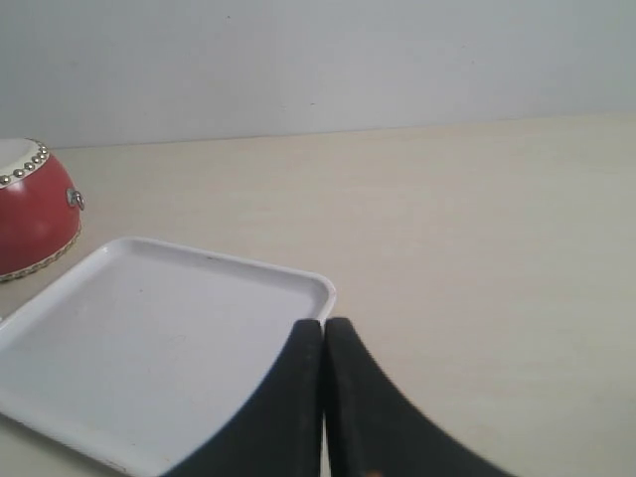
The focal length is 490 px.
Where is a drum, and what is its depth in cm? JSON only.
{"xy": [41, 201], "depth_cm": 46.5}
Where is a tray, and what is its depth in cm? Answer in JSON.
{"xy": [131, 360], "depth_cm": 37.0}
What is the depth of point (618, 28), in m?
0.579
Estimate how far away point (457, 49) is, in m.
0.612
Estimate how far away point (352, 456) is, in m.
0.064
